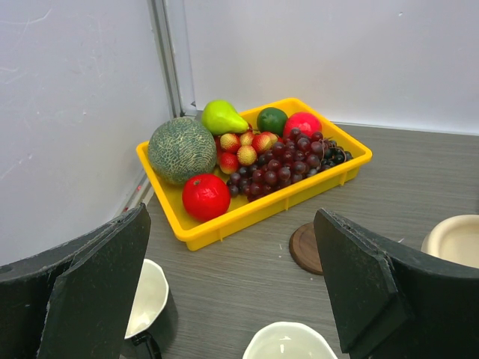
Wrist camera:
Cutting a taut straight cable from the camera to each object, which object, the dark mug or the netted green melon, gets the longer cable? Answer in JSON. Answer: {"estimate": "the netted green melon"}
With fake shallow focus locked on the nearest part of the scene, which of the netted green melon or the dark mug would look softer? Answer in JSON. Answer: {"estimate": "the netted green melon"}
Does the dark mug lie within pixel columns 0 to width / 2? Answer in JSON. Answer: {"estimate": "yes"}
